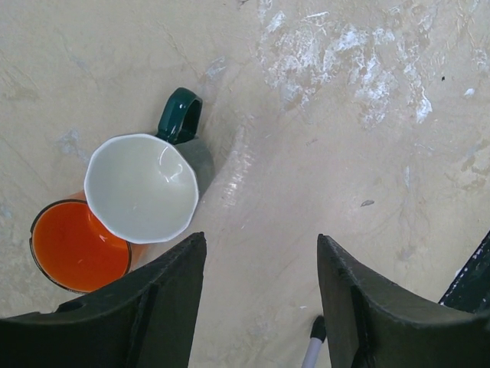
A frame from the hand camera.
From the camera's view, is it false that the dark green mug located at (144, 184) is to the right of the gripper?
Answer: yes
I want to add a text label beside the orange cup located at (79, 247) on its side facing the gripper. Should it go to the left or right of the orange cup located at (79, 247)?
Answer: right
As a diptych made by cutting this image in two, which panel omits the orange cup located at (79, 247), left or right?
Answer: right
